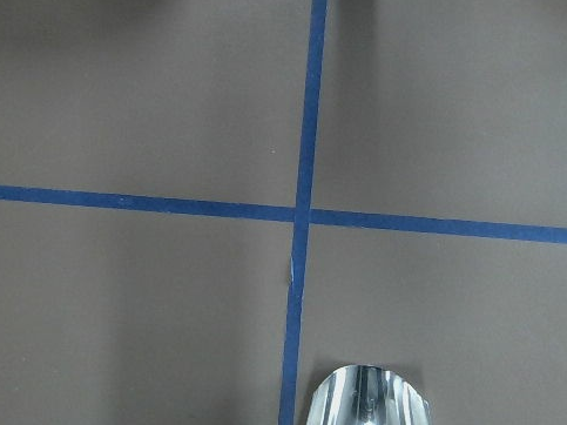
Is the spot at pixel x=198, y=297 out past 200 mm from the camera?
Yes.
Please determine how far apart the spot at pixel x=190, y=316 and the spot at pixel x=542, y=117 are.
268 mm.
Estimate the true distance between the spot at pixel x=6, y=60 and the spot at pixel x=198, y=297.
214 mm.
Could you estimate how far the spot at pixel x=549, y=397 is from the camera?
356 mm.
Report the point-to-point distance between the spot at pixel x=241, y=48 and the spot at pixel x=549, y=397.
306 mm.
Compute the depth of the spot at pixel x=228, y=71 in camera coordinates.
368 mm.
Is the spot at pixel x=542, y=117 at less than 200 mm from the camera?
No.
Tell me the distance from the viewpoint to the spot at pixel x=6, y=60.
374 mm.
